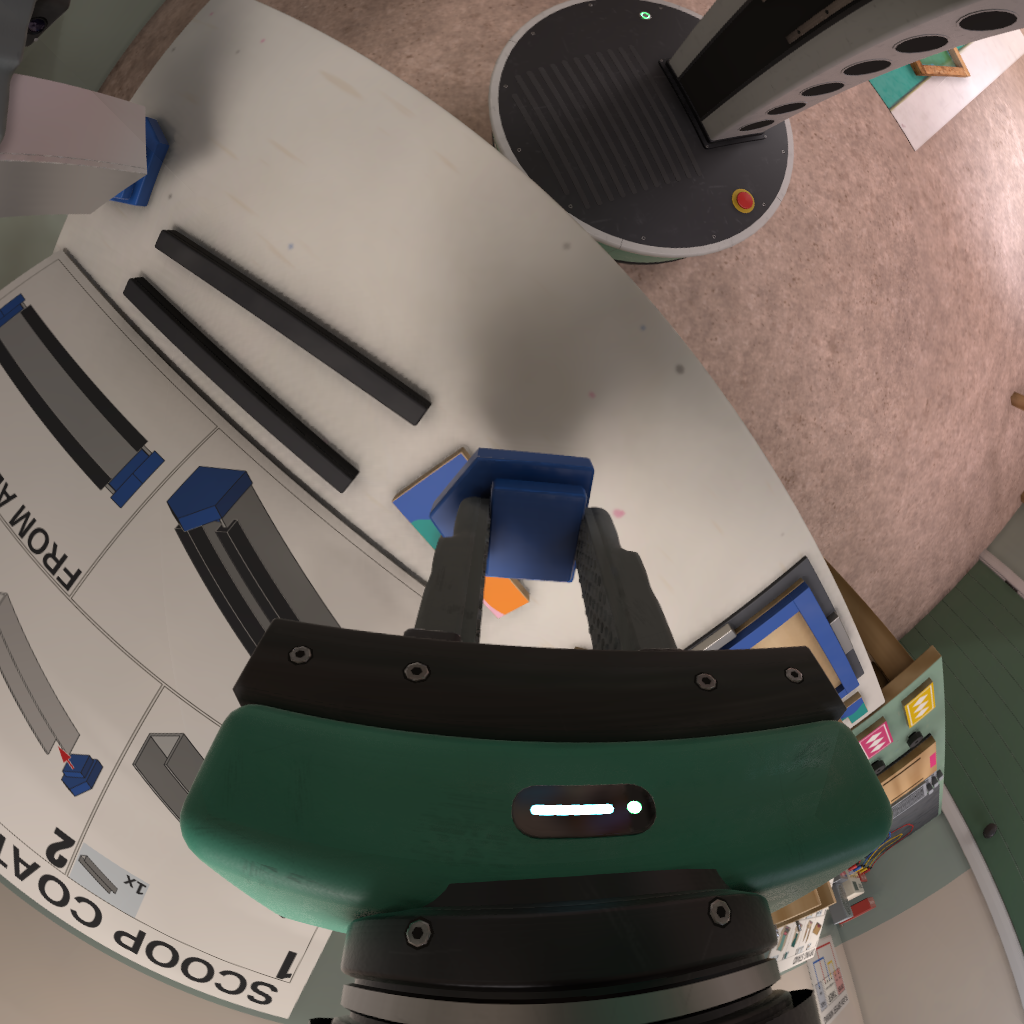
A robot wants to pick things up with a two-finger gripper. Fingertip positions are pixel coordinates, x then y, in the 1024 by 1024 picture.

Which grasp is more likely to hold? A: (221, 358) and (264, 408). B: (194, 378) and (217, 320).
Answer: B

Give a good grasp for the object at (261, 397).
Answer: [[218, 395], [244, 349]]

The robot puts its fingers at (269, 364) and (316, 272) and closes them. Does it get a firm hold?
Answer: Yes

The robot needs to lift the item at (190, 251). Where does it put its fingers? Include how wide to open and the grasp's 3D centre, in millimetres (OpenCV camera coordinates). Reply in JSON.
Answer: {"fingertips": [[266, 339], [296, 285]], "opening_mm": 35, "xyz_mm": [-124, -107, 202]}

